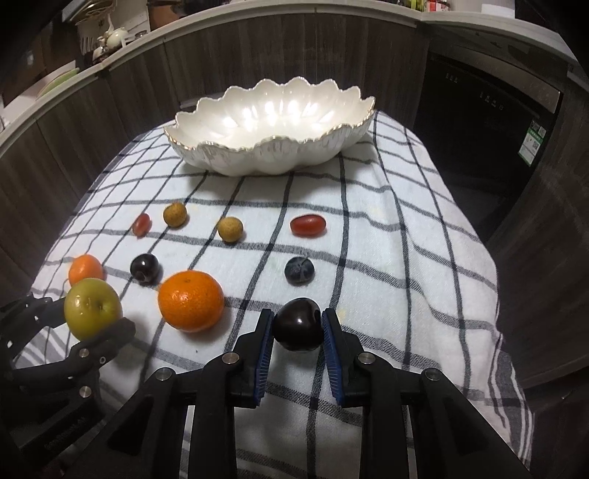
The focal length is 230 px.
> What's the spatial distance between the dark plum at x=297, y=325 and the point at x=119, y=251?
Approx. 22.5 cm
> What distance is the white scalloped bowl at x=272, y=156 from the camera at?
Approx. 18.8 cm
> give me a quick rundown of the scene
A table covered with a white cloth with dark grid lines has small round fruits or fruit-like items scattered on it, with a white wavy-rimmed bowl at the back. A black gripper in front is holding a dark round item, and another black gripper at the left has a yellow-green one. Dark wood-look cabinets and a curved counter surround the table.
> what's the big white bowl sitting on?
the cloth-covered table
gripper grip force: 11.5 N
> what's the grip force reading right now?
11.5 N
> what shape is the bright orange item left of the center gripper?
It's round, like a slightly squashed ball.
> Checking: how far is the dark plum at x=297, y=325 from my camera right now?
Approx. 10.4 cm
